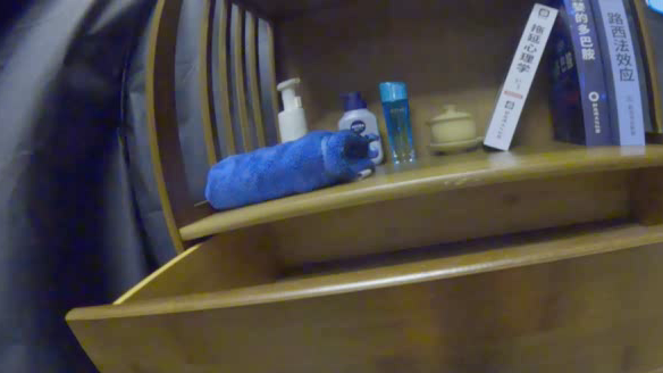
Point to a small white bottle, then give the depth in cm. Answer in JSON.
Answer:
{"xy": [357, 115], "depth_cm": 58.5}

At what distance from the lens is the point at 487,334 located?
122 mm

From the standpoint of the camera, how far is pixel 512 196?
0.399 m

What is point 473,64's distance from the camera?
0.597 metres

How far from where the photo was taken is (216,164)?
1.376 ft

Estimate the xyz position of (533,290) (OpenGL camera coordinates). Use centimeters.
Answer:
(7.2, -4.3, -11.5)

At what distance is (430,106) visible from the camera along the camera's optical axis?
625mm

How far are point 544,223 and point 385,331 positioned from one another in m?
0.349

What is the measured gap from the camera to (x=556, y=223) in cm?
38.7

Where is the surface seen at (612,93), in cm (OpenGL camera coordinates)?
(30.3, 14.5, -33.4)

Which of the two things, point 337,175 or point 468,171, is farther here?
point 337,175

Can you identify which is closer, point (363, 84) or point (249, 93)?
point (249, 93)

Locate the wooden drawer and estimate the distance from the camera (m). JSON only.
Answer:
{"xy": [462, 325], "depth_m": 0.125}

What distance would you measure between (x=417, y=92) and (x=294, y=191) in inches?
13.88

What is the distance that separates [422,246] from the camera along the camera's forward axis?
0.438m

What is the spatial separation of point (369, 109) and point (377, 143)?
9.7 centimetres

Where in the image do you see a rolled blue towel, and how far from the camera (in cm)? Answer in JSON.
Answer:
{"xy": [286, 166], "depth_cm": 37.8}

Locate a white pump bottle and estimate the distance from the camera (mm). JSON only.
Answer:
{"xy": [291, 109], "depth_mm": 590}

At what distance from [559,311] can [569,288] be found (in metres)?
0.012

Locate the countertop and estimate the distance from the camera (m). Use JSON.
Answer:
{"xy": [542, 160], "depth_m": 0.298}

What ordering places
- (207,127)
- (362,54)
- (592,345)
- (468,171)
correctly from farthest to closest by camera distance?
(362,54)
(207,127)
(468,171)
(592,345)

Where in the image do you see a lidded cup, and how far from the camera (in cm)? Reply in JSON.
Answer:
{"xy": [452, 129], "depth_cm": 51.1}

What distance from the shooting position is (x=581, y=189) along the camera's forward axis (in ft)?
1.213
